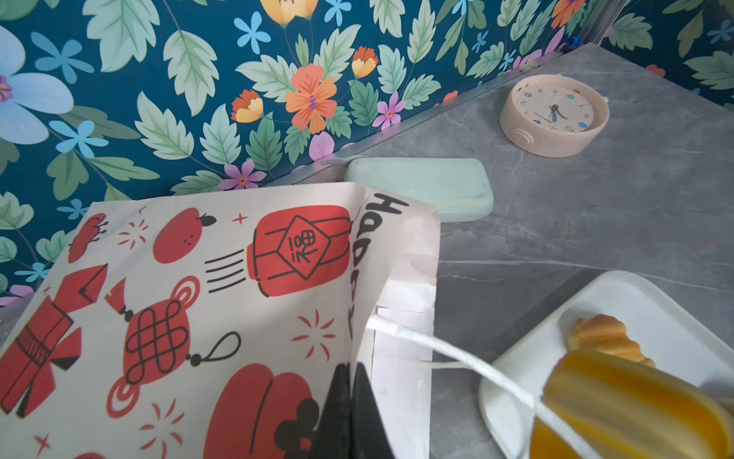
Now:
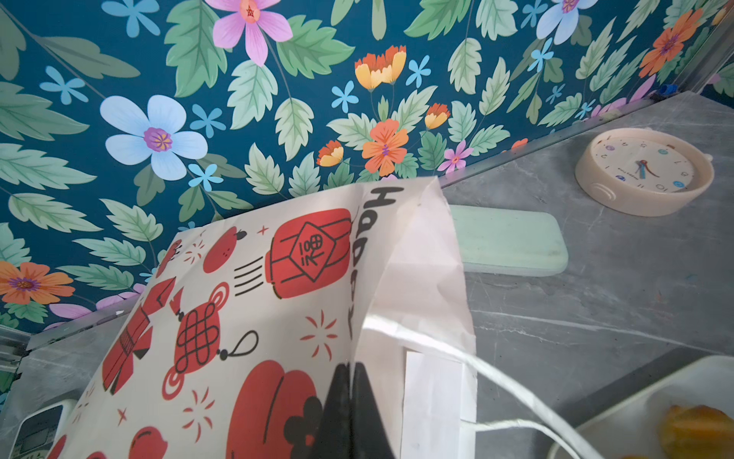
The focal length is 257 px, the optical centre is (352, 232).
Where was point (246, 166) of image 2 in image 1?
[137, 124]
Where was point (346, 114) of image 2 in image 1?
[259, 55]
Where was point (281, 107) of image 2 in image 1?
[169, 43]
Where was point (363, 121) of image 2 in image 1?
[280, 65]
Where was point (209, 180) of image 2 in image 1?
[87, 143]
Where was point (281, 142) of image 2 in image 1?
[180, 92]
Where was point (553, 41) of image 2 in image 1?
out of view
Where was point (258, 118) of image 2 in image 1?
[140, 57]
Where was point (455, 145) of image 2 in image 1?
[388, 97]
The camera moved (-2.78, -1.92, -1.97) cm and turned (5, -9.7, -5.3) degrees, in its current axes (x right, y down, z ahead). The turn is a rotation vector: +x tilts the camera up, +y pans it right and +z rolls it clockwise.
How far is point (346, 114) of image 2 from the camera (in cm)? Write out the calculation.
Match in image 1: (259, 55)
Lens distortion: small, but non-square pixels can throw off triangulation
Estimated depth: about 31.2 cm
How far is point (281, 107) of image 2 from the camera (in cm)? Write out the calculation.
Match in image 1: (169, 43)
Lens distortion: small, but non-square pixels can throw off triangulation
Estimated depth: about 28.2 cm
